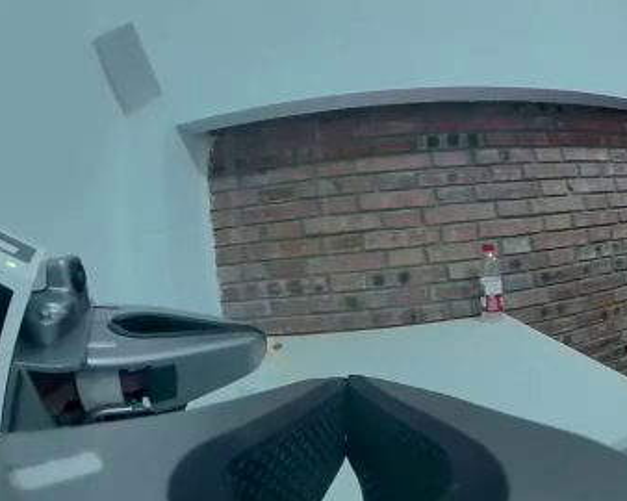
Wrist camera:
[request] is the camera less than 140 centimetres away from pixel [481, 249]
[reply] yes
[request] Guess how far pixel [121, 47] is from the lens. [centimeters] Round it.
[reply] 59 centimetres
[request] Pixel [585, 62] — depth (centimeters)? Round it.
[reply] 56 centimetres
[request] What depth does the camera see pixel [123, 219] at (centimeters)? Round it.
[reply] 73 centimetres
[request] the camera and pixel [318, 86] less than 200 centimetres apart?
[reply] yes
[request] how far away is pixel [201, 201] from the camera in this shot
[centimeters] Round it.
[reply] 88 centimetres
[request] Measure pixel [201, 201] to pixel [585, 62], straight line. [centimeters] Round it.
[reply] 135 centimetres
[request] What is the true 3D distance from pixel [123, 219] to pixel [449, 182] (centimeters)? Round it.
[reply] 97 centimetres
